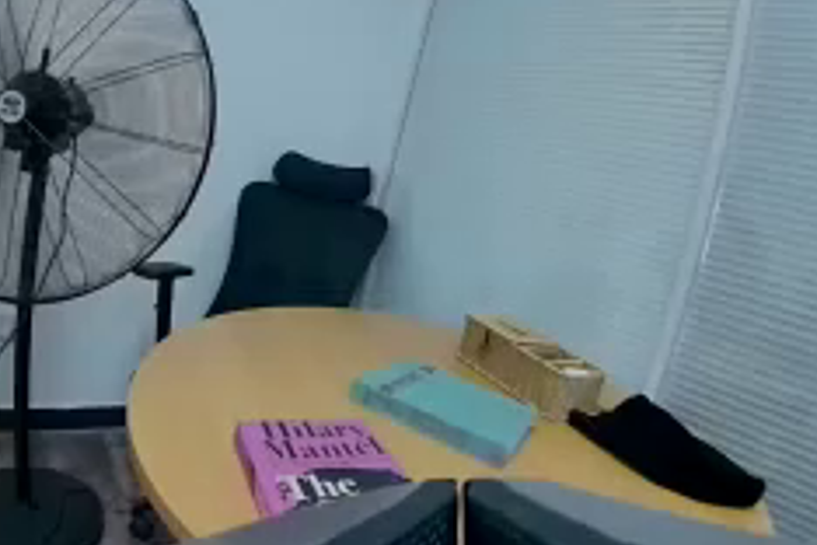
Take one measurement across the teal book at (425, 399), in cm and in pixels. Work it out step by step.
Physical size ~ 25.4 cm
Edge pixels: (365, 373), (525, 443)
Size in the image = sqrt((525 - 365)**2 + (443 - 373)**2) = 175 px
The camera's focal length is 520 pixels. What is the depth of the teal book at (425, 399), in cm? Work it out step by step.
Depth = focal length * physical size / size in the image = 520 * 25.4 / 175 = 75.5 cm
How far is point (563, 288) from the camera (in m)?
1.315
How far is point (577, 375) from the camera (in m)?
0.862
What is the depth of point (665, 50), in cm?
118.7
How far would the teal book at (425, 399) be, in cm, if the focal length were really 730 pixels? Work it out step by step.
Depth = focal length * physical size / size in the image = 730 * 25.4 / 175 = 106.0 cm
